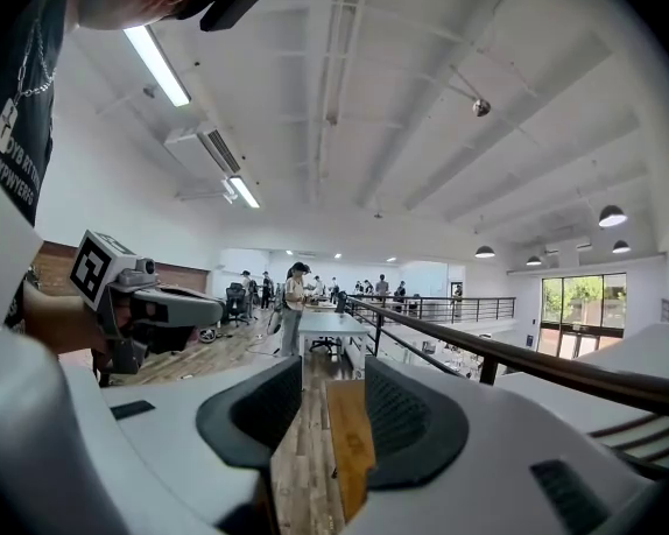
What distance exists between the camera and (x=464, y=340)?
737mm

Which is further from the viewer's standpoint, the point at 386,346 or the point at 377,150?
the point at 377,150

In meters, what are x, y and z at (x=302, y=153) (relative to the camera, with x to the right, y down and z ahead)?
(-0.576, -2.099, 2.868)

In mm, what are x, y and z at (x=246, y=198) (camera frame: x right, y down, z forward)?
(-1812, -1434, 3268)

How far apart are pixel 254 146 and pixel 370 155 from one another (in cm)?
214.0

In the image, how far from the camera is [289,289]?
2.61 meters

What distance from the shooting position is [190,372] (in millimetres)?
1698

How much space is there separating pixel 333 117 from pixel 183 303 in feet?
9.48

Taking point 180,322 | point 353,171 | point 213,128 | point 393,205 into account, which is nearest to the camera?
point 180,322

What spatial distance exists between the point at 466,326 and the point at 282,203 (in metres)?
7.39

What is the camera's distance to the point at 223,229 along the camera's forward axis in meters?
4.72

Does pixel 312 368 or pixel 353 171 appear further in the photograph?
pixel 353 171

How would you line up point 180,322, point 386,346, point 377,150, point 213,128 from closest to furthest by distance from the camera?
1. point 180,322
2. point 386,346
3. point 213,128
4. point 377,150

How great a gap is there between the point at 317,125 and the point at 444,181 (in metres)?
3.07

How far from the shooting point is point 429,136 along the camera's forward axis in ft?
8.08

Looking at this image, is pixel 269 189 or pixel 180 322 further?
pixel 269 189

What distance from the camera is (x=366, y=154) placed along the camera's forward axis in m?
3.05

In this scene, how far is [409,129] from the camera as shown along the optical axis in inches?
87.92

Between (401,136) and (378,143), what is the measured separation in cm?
44.5

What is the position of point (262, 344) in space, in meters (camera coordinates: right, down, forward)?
(-1.449, 1.562, 3.224)

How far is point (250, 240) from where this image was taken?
15.775 ft

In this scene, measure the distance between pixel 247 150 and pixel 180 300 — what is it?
3.56 m

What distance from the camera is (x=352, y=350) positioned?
9.683ft
